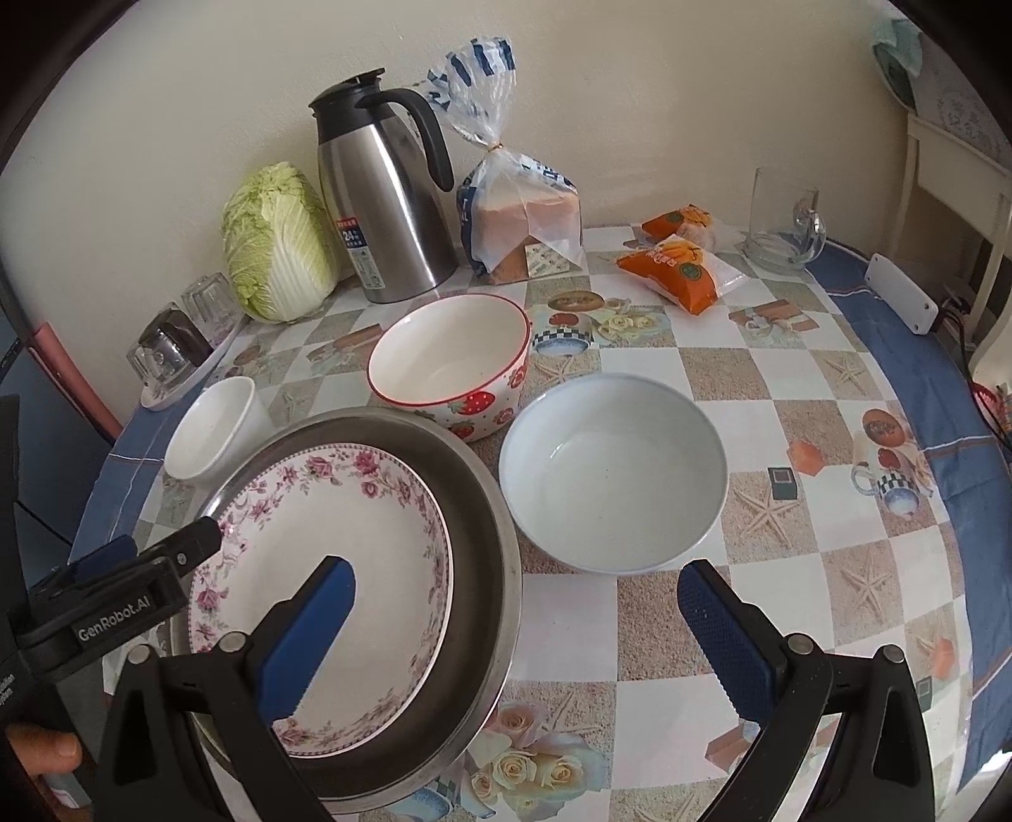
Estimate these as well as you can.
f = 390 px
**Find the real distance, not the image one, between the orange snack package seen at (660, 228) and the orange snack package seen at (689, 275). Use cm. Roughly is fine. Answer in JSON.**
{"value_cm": 13}

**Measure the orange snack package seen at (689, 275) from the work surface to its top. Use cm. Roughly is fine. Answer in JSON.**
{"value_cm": 4}

